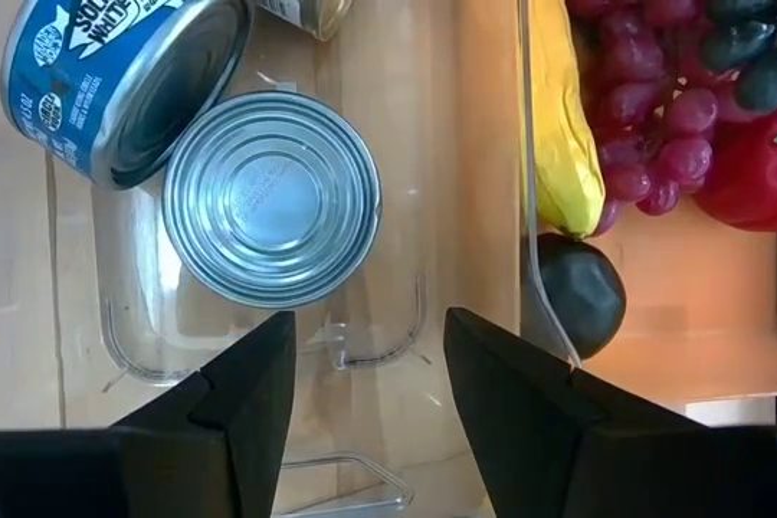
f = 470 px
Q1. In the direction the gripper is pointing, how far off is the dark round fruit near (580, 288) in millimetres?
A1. 69 millimetres

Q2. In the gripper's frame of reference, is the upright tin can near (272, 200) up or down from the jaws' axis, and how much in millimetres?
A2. up: 13 millimetres

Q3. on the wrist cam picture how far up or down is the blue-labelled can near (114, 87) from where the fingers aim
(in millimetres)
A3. up: 55 millimetres

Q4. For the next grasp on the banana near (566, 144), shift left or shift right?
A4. right

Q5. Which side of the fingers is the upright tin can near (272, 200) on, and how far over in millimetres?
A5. left: 34 millimetres

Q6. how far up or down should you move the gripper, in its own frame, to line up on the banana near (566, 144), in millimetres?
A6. up: 33 millimetres

